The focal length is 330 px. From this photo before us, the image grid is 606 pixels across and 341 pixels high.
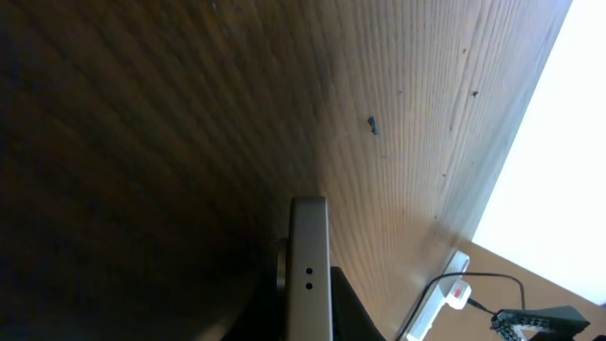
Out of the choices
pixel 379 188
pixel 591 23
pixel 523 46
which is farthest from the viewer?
pixel 591 23

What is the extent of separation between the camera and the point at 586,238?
2.397 ft

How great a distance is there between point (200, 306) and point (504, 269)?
1.180 meters

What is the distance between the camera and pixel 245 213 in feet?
0.251

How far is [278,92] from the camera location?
0.222 ft

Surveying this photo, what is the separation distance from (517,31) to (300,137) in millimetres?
225

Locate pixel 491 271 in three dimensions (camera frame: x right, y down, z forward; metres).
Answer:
(0.600, 0.323, 1.024)

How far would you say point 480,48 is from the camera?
0.169 m

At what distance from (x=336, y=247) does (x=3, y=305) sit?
10.3 centimetres

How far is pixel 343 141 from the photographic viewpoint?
0.098 meters

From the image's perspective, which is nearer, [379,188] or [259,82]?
[259,82]

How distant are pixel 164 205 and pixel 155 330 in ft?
0.101

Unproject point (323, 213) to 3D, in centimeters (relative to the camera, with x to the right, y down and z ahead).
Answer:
(0.5, 1.1, 8.5)

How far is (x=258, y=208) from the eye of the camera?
0.079 m

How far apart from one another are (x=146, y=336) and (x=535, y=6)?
0.305 metres

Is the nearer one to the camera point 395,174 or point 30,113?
point 30,113

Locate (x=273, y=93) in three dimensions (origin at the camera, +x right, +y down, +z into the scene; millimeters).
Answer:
(-6, -16, 67)

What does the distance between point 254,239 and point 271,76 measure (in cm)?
4.2

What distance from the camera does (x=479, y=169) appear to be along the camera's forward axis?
1.298 ft

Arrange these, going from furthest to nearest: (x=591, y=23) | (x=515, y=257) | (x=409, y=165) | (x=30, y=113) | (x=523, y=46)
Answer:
(x=515, y=257) → (x=591, y=23) → (x=523, y=46) → (x=409, y=165) → (x=30, y=113)

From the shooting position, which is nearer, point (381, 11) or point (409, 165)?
point (381, 11)

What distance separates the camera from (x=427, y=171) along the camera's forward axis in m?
0.196

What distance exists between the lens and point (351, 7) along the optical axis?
7.4 cm
